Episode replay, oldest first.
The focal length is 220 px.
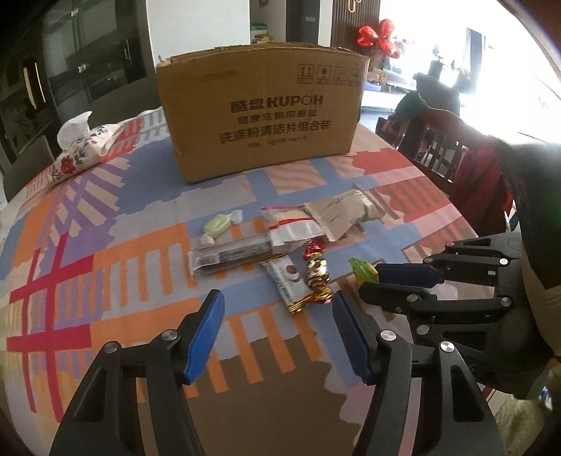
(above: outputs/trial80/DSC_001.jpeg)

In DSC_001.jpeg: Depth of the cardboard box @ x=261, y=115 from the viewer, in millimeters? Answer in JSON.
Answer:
{"answer_mm": 203}
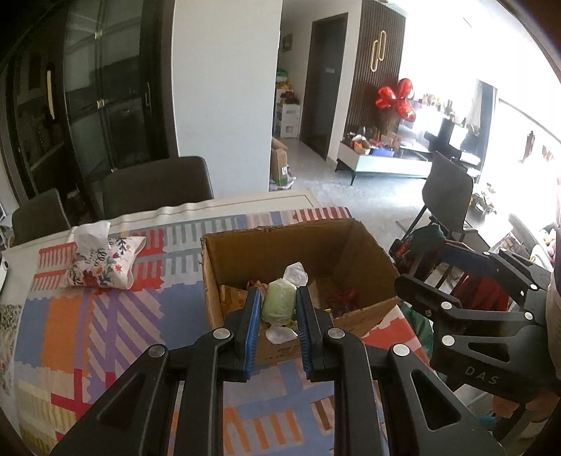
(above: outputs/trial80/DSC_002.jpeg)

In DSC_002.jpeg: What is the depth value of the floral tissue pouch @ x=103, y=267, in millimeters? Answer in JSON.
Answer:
{"answer_mm": 322}
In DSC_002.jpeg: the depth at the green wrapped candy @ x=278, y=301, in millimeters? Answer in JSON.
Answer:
{"answer_mm": 119}
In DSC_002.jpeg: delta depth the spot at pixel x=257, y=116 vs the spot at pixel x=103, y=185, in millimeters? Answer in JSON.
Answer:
{"answer_mm": 664}
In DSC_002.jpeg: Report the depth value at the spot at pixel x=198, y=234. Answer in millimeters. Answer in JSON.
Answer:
{"answer_mm": 485}
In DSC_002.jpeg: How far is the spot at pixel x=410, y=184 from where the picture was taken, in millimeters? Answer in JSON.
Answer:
{"answer_mm": 2528}
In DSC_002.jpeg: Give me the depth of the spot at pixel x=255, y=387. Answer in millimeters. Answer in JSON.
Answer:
{"answer_mm": 263}
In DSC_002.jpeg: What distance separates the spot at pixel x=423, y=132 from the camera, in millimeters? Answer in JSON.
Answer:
{"answer_mm": 2466}
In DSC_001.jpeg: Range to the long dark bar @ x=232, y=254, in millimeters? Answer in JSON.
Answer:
{"answer_mm": 172}
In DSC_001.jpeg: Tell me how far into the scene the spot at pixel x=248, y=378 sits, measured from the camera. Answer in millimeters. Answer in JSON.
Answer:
{"answer_mm": 129}
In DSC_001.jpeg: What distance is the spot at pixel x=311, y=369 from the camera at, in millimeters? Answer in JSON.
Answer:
{"answer_mm": 133}
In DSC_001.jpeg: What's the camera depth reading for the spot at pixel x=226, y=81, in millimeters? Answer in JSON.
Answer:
{"answer_mm": 158}
